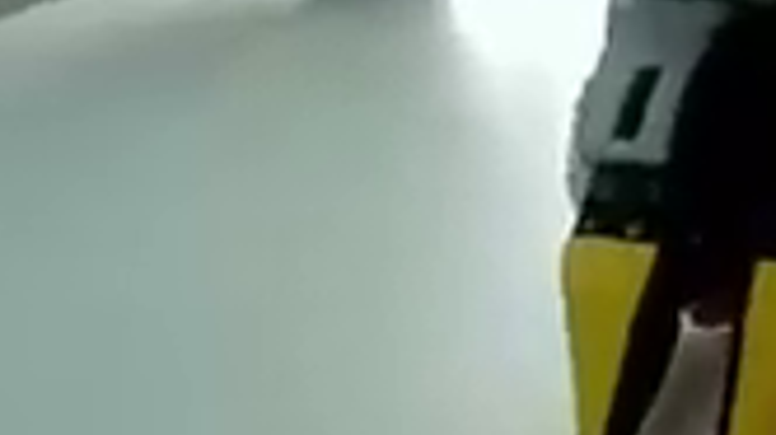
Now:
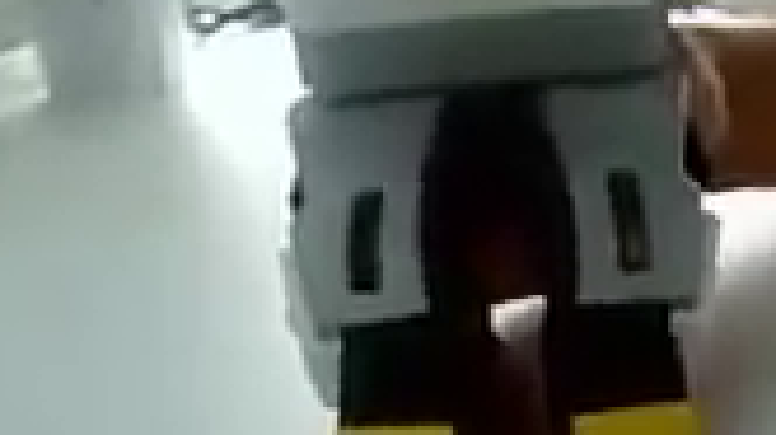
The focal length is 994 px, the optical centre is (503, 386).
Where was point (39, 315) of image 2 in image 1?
[325, 189]
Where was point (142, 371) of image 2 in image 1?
[434, 252]
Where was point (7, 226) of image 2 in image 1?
[283, 104]
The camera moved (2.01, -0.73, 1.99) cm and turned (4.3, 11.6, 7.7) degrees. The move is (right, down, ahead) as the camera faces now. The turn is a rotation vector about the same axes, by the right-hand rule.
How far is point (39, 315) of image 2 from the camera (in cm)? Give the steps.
In image 1: (325, 189)
Lens distortion: too large to triangulate
Depth by eye: about 33.6 cm
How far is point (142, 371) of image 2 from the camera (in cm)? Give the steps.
In image 1: (434, 252)
Lens distortion: too large to triangulate
Depth by eye: about 28.4 cm
